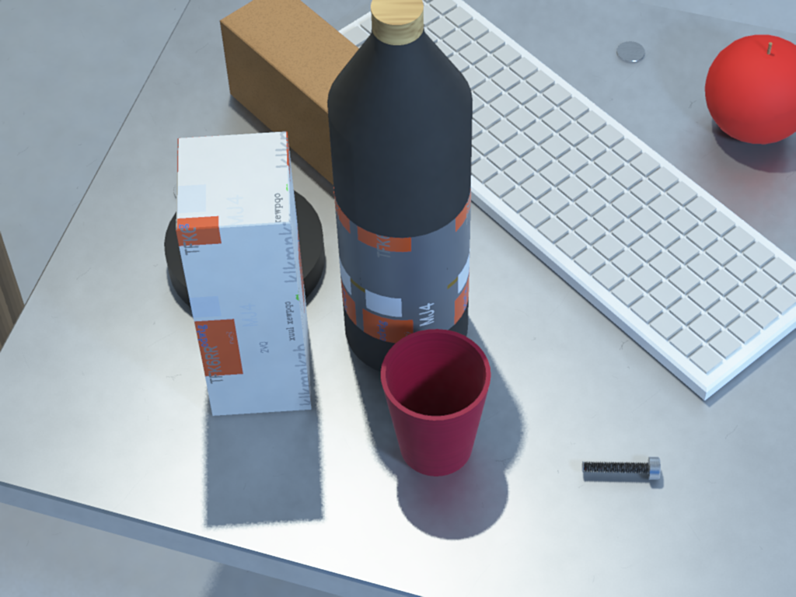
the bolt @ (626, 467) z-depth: 1.1 m
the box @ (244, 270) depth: 1.1 m
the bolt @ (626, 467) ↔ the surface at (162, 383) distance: 0.3 m
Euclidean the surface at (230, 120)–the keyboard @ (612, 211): 0.3 m
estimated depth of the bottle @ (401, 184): 1.0 m
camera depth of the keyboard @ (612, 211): 1.3 m
